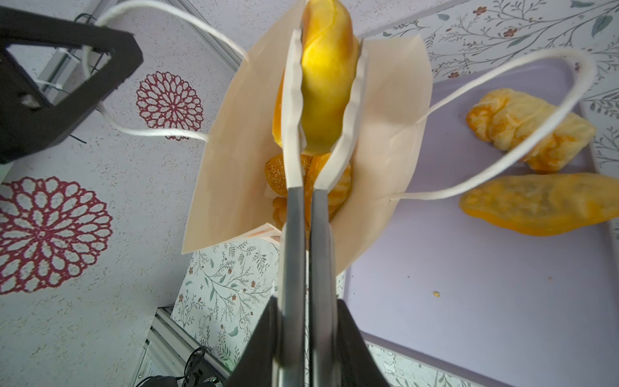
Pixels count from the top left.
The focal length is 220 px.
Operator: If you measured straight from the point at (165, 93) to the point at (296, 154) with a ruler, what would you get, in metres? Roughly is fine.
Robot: Roughly 0.67 metres in a straight line.
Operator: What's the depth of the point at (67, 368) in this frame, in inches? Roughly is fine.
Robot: Looks like 18 inches.
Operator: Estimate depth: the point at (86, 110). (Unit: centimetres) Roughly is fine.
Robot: 13 centimetres.
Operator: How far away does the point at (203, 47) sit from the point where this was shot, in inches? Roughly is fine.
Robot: 26 inches from the camera.
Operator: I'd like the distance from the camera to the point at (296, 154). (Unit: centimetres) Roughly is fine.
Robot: About 9 centimetres.
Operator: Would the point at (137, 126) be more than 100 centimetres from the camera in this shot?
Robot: no
